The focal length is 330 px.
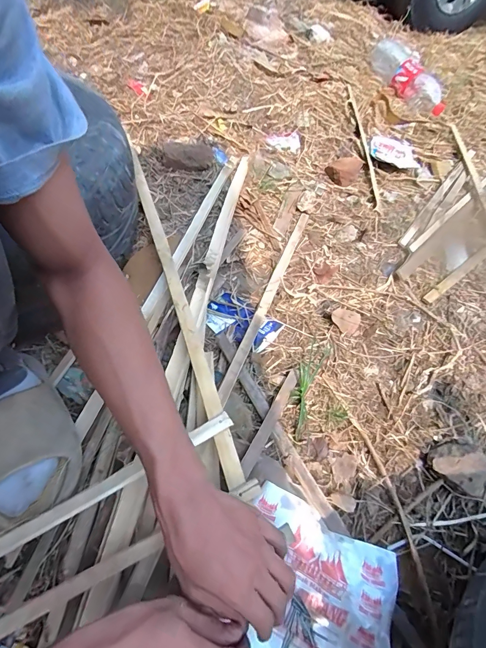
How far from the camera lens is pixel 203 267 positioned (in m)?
0.605

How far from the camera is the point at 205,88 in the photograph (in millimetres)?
884

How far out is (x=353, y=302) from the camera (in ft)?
2.009

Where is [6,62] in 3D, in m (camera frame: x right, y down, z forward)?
(-0.121, -0.134, 0.168)

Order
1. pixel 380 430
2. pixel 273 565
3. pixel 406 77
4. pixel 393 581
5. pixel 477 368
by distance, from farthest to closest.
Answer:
pixel 406 77 → pixel 477 368 → pixel 380 430 → pixel 393 581 → pixel 273 565

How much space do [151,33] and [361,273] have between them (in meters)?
0.986

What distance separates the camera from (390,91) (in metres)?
1.036

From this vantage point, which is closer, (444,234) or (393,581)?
(393,581)

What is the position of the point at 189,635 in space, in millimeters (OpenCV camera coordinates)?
(-41, 240, 252)

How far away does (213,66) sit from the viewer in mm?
904

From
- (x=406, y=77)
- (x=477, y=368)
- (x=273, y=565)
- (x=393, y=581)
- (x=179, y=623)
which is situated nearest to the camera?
(x=179, y=623)

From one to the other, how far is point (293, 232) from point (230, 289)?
0.210 m

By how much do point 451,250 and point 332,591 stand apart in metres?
0.652

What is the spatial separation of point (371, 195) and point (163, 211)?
481mm

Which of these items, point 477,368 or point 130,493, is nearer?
point 130,493

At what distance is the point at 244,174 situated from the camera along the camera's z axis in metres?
0.791

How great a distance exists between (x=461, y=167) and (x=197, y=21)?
89.2 cm

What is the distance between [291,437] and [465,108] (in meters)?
1.178

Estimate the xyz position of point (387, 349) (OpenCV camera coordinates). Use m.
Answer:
(0.253, 0.045, 0.573)

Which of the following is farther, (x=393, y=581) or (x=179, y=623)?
(x=393, y=581)

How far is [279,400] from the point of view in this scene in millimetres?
493

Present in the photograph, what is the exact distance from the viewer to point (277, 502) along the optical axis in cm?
41.5

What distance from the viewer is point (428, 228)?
720 mm
